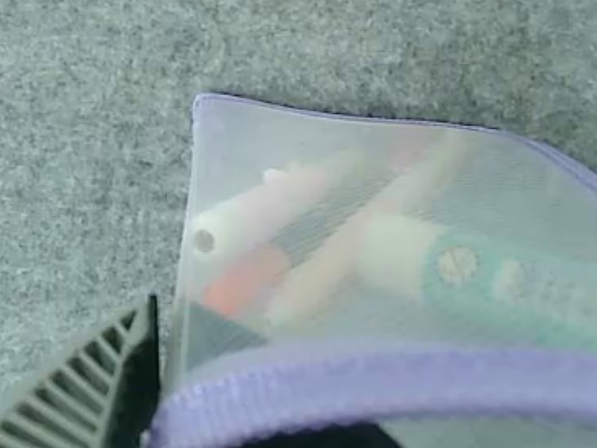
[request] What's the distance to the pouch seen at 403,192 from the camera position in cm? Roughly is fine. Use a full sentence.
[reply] The pouch seen at 403,192 has a depth from the camera of 27 cm.
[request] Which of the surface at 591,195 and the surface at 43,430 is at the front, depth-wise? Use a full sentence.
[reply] Of the surface at 43,430 and the surface at 591,195, the one nearer the lens is the surface at 43,430.
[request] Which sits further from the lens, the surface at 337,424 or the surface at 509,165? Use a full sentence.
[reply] When the surface at 509,165 and the surface at 337,424 are compared by camera distance, the farther is the surface at 509,165.
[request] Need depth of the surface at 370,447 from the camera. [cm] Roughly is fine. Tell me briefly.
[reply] The depth of the surface at 370,447 is 9 cm.
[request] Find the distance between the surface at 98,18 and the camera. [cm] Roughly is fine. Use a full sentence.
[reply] The camera is separated from the surface at 98,18 by 28 cm.
